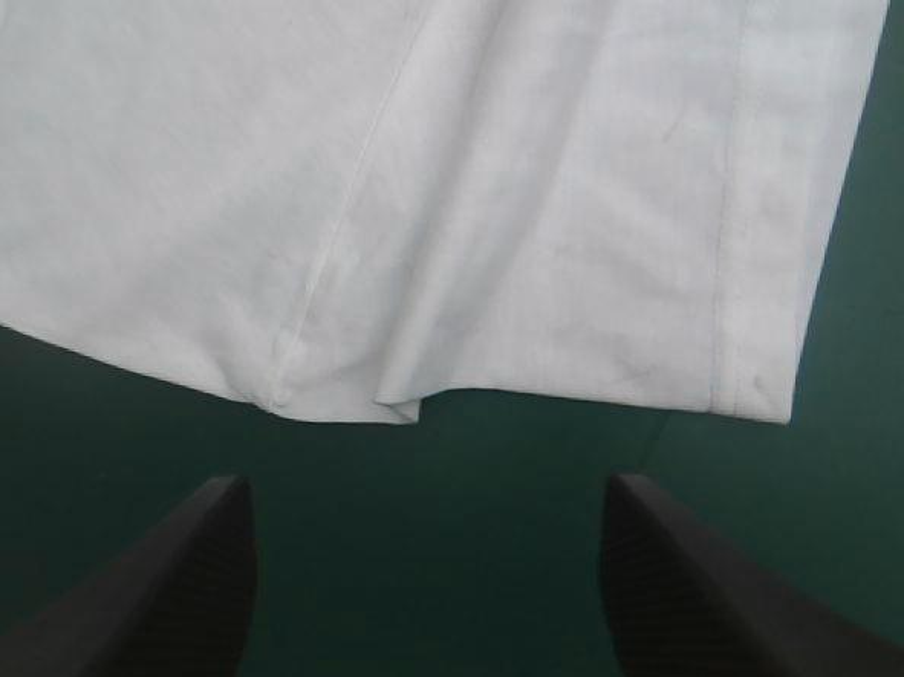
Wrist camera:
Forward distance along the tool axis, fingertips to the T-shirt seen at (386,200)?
Looks like 0.122 metres.
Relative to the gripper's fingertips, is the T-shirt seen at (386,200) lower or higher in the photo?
The T-shirt seen at (386,200) is higher in the photo.
